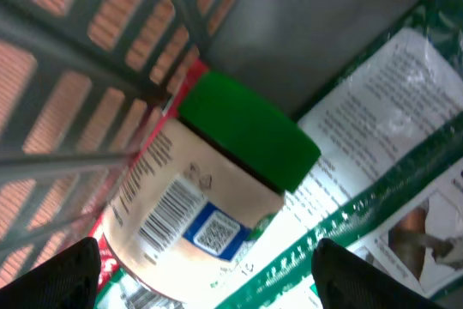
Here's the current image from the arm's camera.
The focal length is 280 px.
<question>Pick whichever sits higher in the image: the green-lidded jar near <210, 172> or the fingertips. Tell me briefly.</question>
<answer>In the image, the green-lidded jar near <210, 172> appears higher than the fingertips.</answer>
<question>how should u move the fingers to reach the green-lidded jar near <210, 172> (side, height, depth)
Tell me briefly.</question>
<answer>Move 0.003 m right, 0.023 m up and 0.015 m forward.</answer>
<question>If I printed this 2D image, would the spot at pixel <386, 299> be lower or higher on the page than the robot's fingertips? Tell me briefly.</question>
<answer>The spot at pixel <386, 299> is lower in the 2D image.</answer>
